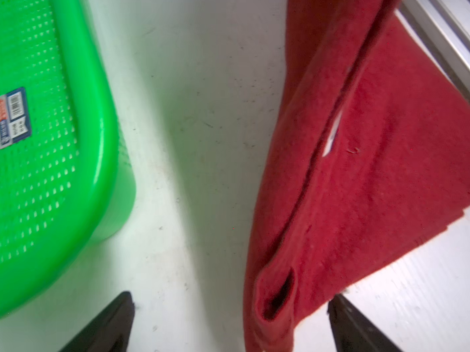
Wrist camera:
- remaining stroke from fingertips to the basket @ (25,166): 113 mm
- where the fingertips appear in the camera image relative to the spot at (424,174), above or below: below
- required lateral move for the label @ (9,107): left
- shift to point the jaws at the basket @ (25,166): 180 mm left, then 9 mm up
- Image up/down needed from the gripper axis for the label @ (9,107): up
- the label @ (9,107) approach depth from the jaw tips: 152 mm
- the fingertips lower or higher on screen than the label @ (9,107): lower
